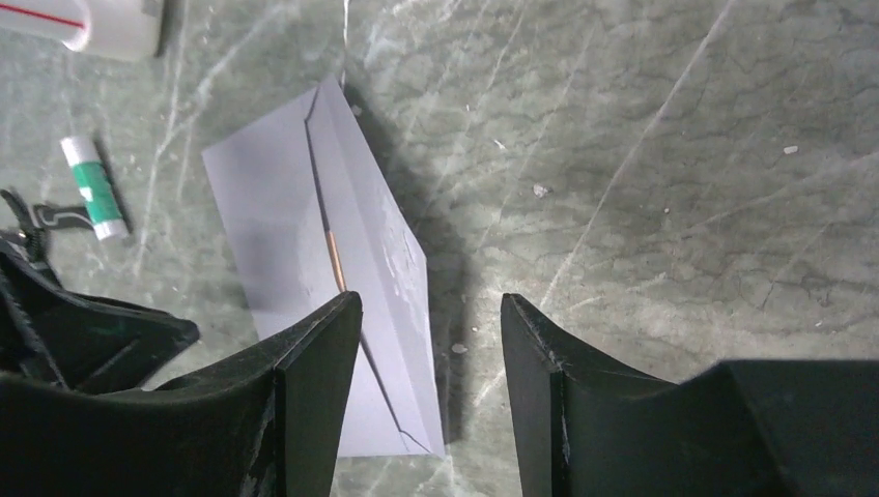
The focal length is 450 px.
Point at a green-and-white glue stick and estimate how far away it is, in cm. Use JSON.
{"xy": [78, 145], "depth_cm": 33.9}
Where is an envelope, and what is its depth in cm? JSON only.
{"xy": [318, 233], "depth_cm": 26.9}
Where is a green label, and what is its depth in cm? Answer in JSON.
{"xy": [92, 183], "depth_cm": 33.7}
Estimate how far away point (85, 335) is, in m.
0.219
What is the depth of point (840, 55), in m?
0.161
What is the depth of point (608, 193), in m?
0.201
